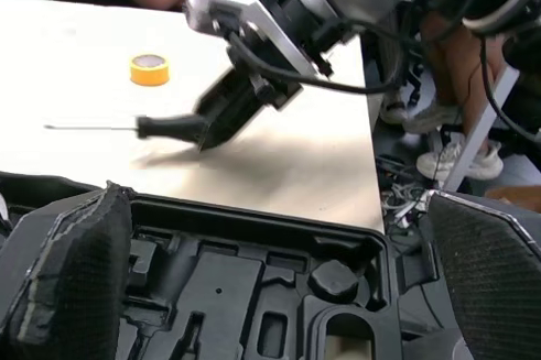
Question: how wide would u say the tape roll @ (148, 69) is
[1] 40 mm
[2] 86 mm
Answer: [1] 40 mm

Question: Compute the depth of the tape roll @ (148, 69) in camera coordinates.
[1] 96 mm
[2] 460 mm
[3] 44 mm
[4] 210 mm
Answer: [2] 460 mm

